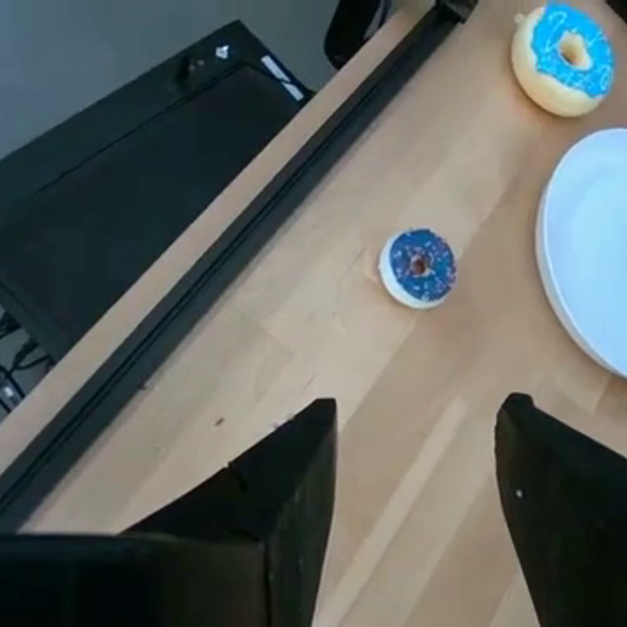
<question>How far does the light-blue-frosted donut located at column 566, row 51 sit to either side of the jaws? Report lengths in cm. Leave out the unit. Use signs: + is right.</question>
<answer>13.8</answer>
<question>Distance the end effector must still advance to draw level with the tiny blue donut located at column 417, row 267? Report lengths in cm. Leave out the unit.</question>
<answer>23.9</answer>
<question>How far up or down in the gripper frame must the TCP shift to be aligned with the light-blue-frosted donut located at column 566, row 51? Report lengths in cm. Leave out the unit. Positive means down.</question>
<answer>-10.1</answer>
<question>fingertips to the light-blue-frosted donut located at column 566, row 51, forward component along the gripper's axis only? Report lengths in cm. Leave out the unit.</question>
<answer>36.4</answer>
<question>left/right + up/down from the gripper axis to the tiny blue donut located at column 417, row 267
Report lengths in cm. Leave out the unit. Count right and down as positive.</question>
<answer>(2.0, 3.2)</answer>
